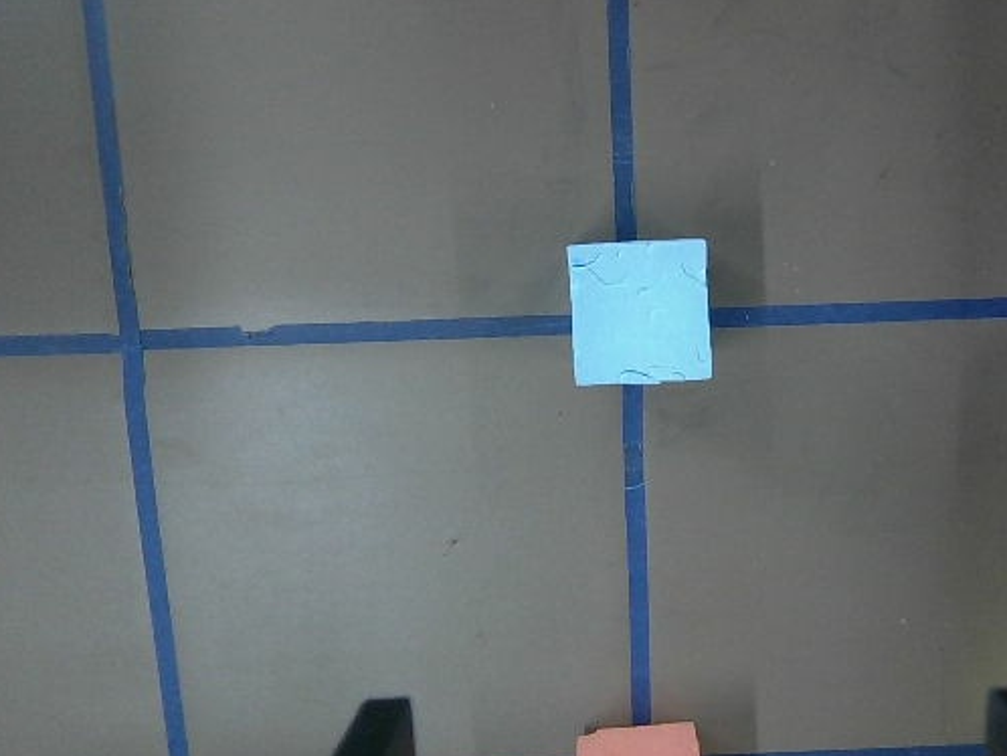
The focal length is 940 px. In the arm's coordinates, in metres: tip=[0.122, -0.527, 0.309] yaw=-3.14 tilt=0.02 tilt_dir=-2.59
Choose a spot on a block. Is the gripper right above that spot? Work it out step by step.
Block: at (642, 306)
Going straight down, the gripper lands at: (642, 427)
Gap right in the image ~ -0.001 m
Gap up in the image ~ 0.062 m
Image right, in the arm's axes = (cos(yaw), sin(yaw)) = (cos(-3.14), sin(-3.14)) = (-1.000, -0.002)
Image up, in the arm's axes = (-sin(yaw), cos(yaw)) = (0.002, -1.000)
Move = gap right * image right + gap up * image up = -0.001 * (-1.000, -0.002) + 0.062 * (0.002, -1.000) = (0.001, -0.062) m
New position = tip + move = (0.122, -0.527) + (0.001, -0.062) = (0.123, -0.589) m
Distance to move = sqrt(0.001**2 + (-0.062)**2) = 0.062 m
Lined up (within 0.02 m)? 0.062 >= 0.02, so no
